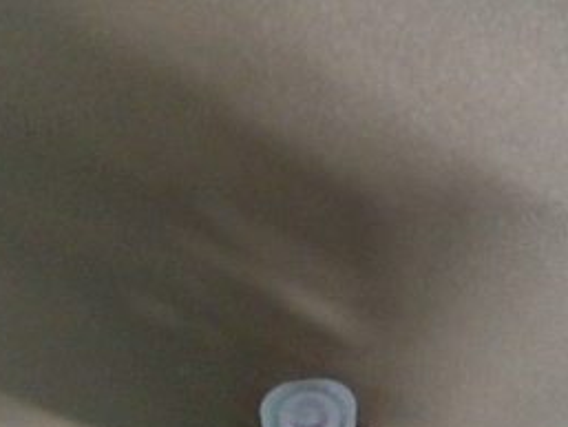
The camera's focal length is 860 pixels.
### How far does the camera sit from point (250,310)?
12.6 cm

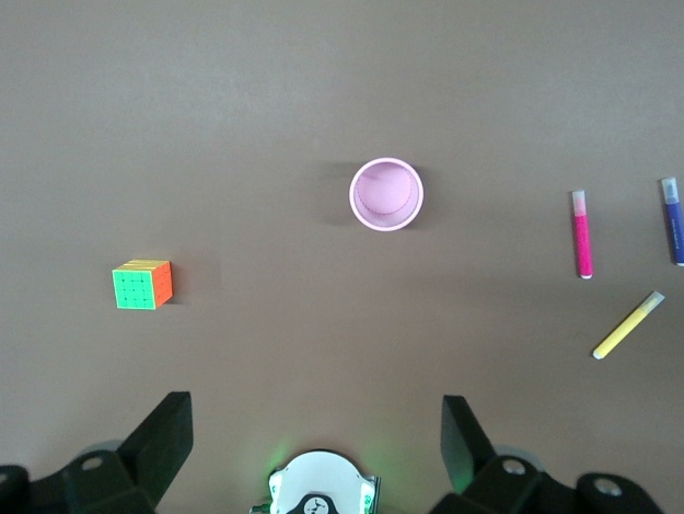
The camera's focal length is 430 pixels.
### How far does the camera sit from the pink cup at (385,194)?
60.4 cm

